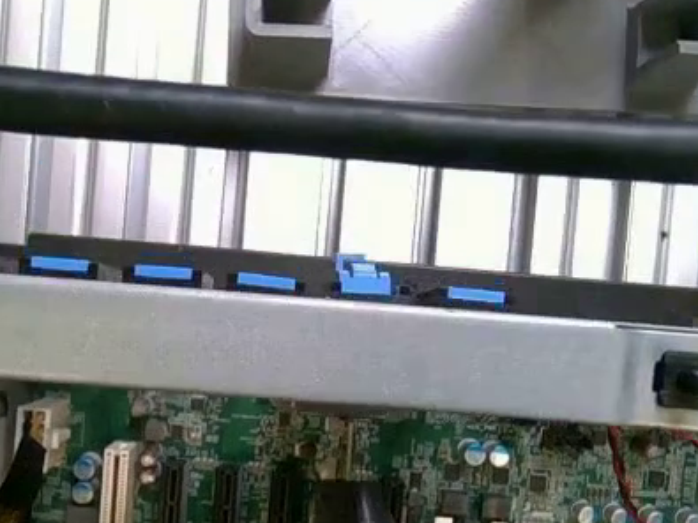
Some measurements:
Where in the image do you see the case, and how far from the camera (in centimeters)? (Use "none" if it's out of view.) (x=172, y=347), 11 centimetres
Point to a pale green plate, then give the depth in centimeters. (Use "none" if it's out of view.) none
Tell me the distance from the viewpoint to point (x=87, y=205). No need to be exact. ~28 centimetres
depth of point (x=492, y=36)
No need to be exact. ~29 centimetres
